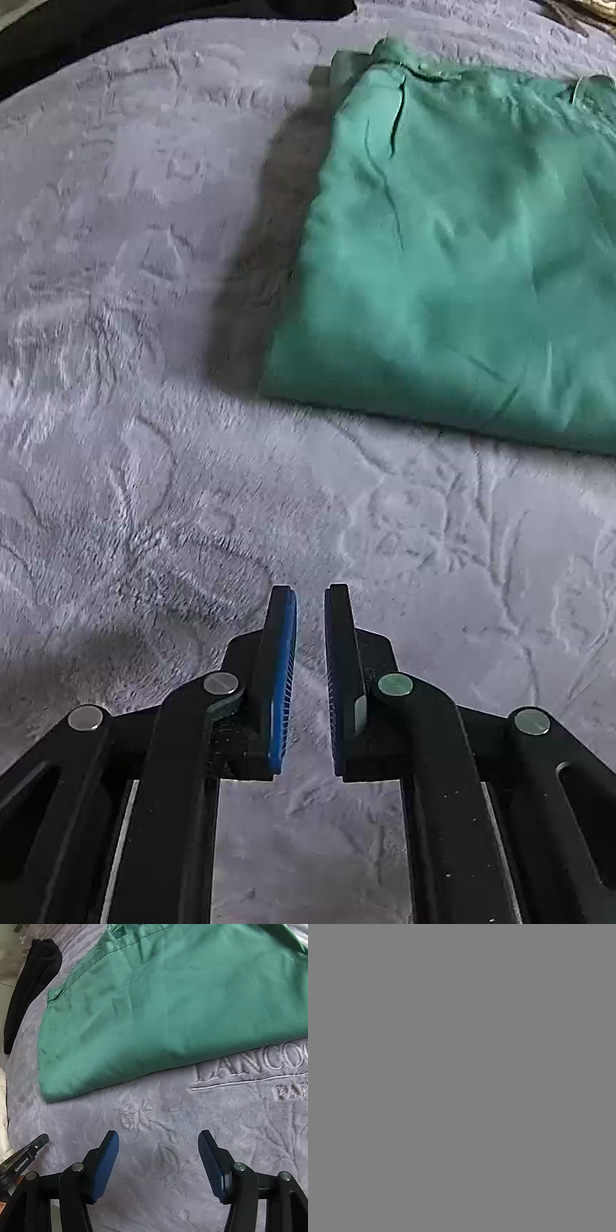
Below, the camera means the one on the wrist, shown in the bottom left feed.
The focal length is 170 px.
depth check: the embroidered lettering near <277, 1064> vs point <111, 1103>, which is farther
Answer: point <111, 1103>
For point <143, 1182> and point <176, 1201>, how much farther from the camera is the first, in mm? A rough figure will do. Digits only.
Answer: 31
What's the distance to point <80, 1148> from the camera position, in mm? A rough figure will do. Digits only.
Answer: 253
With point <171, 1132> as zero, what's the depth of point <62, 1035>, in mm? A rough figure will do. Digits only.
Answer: 103
